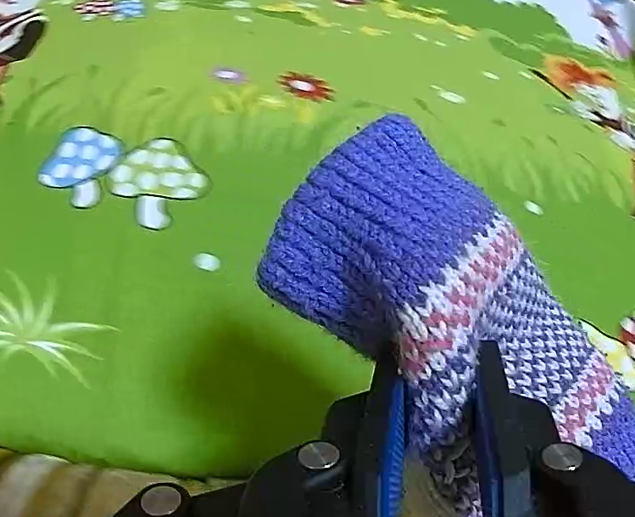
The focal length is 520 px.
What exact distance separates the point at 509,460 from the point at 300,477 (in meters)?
0.032

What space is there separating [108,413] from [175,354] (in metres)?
0.044

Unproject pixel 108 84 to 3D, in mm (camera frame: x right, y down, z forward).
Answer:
(-150, -114, 330)

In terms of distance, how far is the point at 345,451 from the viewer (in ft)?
0.269

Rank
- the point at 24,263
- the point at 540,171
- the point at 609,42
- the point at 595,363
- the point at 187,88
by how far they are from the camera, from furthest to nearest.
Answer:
1. the point at 609,42
2. the point at 540,171
3. the point at 187,88
4. the point at 24,263
5. the point at 595,363

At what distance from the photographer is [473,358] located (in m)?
0.101

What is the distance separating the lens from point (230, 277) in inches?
10.54

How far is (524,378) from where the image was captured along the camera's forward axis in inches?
4.30

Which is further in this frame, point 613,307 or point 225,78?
point 225,78

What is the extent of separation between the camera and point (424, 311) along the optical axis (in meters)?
0.101

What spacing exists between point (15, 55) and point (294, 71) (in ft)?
0.733

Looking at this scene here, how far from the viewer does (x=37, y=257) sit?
247mm

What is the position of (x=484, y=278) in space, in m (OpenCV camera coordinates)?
(0.036, 0.005, 0.110)

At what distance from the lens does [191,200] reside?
29.0 centimetres

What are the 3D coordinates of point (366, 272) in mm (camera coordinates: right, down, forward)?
(10, 3, 110)

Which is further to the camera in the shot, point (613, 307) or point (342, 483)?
point (613, 307)

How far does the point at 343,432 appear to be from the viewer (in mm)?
87

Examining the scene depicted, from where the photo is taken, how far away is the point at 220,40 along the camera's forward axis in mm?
387

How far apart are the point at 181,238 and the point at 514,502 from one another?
236 millimetres

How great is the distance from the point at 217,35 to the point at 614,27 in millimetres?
550

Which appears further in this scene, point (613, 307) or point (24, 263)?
point (613, 307)

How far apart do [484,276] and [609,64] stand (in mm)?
605

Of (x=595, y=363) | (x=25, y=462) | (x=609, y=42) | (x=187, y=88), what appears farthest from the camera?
(x=609, y=42)
